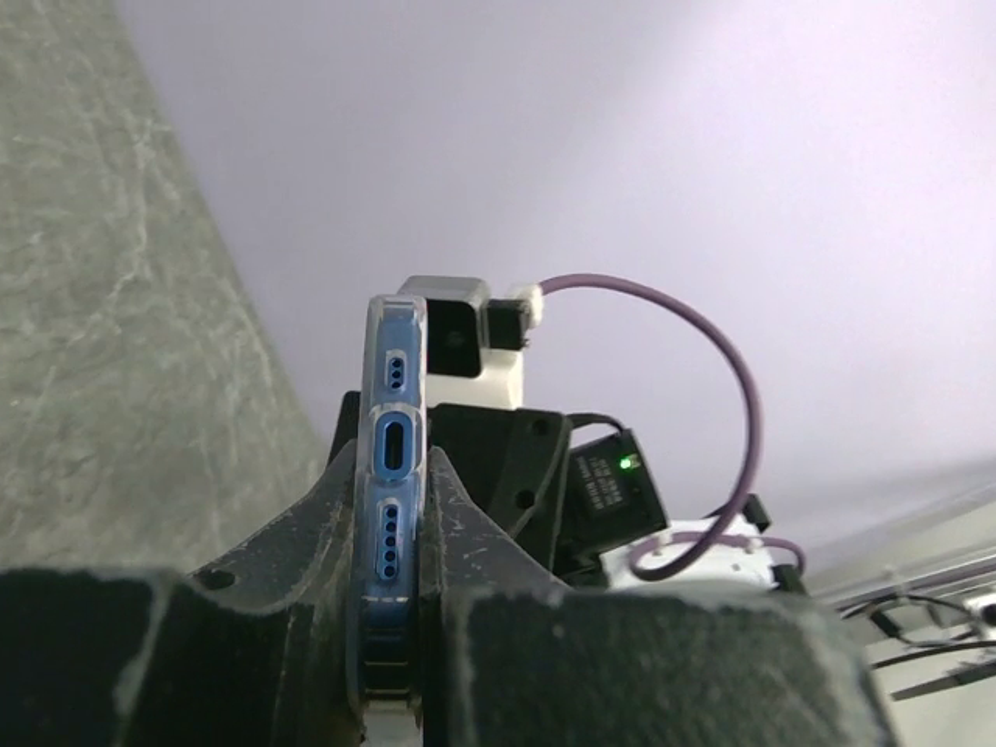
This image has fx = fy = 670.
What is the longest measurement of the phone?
approximately 6.6 centimetres
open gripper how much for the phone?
approximately 1.1 centimetres
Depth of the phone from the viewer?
approximately 10.9 centimetres
